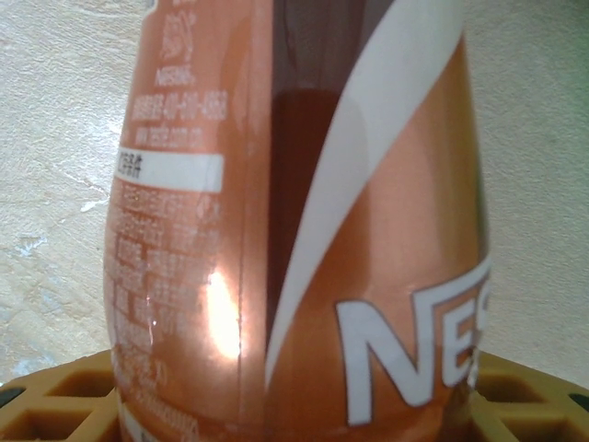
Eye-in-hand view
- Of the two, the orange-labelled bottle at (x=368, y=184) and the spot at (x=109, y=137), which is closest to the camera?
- The orange-labelled bottle at (x=368, y=184), it seems.
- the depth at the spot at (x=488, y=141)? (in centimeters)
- The depth is 7.9 centimeters.
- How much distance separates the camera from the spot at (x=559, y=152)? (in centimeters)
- It's about 7.8 centimeters away.
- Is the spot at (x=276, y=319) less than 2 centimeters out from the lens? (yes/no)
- No
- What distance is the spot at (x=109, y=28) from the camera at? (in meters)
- About 0.081 meters.
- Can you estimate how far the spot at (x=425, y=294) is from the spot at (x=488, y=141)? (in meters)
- They're about 0.048 meters apart.
